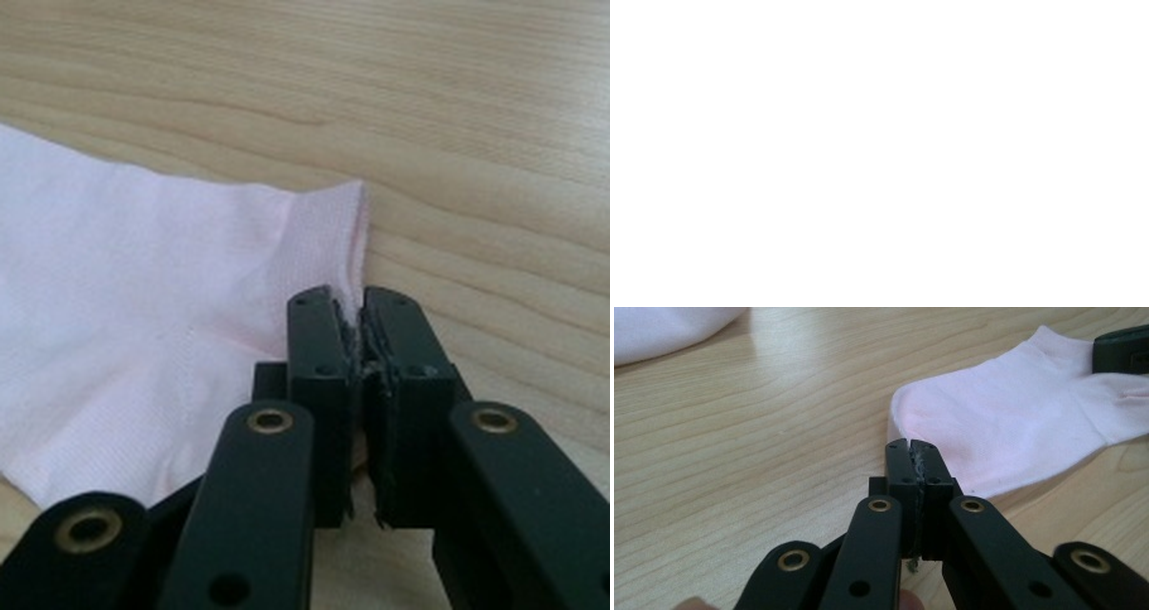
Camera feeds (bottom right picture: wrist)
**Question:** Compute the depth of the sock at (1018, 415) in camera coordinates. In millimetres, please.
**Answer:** The depth is 149 millimetres.

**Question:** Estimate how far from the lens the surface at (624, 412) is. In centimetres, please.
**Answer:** Approximately 12.2 centimetres.

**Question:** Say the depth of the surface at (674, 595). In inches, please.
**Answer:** It's 3.5 inches away.

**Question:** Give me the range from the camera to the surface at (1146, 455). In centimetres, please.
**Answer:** It's roughly 15.4 centimetres from the lens.

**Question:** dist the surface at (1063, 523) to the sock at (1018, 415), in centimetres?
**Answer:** About 6.0 centimetres apart.

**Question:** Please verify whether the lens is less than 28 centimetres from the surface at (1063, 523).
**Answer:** yep

